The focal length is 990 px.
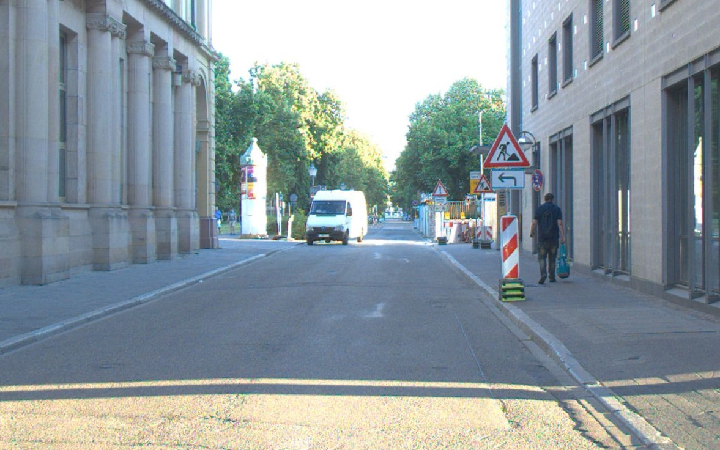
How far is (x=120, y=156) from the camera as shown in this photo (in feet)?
82.7

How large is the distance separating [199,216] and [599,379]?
2987 centimetres

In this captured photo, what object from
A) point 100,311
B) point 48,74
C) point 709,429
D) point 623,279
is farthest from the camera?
point 48,74

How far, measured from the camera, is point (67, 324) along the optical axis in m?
14.1

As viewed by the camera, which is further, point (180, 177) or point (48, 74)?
point (180, 177)

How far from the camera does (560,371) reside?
9.91 metres

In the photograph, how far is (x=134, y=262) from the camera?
27551mm

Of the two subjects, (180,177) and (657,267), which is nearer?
(657,267)

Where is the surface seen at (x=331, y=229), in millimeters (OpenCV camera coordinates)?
(-1279, 198, 45688)

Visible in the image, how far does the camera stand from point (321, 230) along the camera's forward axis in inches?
1801

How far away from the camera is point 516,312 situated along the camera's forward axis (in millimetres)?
14764

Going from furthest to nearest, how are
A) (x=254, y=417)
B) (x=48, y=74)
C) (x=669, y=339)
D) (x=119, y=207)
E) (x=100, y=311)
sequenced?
(x=119, y=207)
(x=48, y=74)
(x=100, y=311)
(x=669, y=339)
(x=254, y=417)

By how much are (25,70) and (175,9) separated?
13927mm

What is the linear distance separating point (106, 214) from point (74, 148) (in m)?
1.67

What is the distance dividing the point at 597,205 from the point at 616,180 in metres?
2.24

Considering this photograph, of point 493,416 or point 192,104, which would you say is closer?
point 493,416

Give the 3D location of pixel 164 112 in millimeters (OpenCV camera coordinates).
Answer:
(-5982, -3275, 30541)

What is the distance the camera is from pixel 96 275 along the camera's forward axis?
904 inches

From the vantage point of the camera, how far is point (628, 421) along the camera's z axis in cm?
750

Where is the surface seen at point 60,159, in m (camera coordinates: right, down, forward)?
(-6.16, -1.29, 20.70)

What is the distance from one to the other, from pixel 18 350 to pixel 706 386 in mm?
8017

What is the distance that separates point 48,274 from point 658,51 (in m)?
12.2

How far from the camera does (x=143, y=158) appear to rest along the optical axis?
27.8 metres
